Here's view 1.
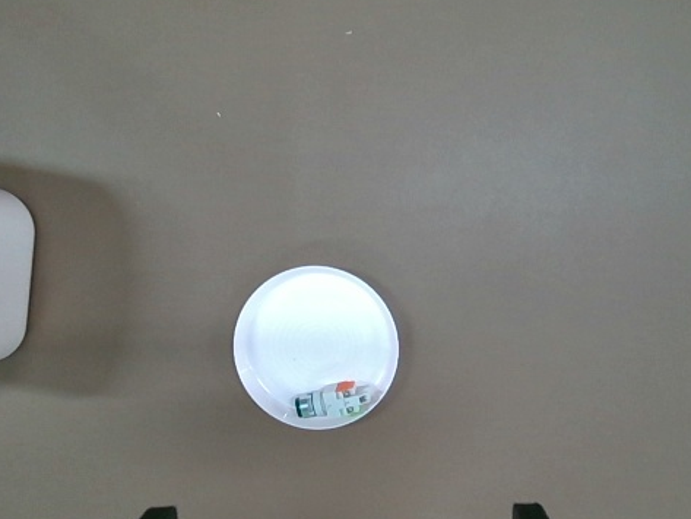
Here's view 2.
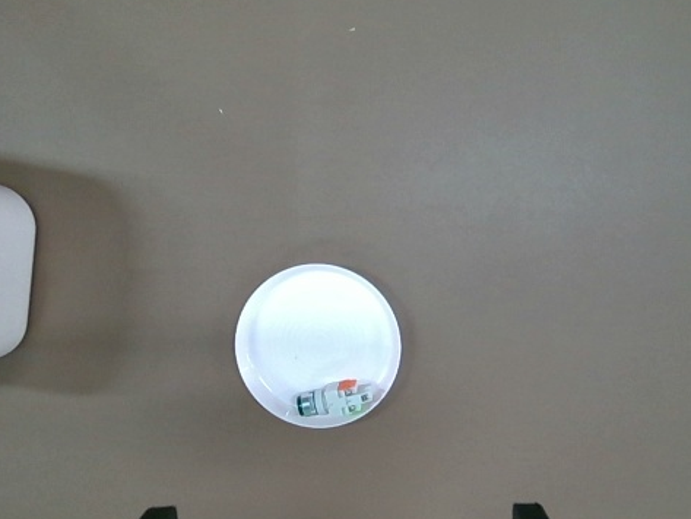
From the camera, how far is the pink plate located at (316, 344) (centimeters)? Roughly 63.7 centimetres.
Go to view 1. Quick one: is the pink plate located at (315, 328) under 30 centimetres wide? Yes.
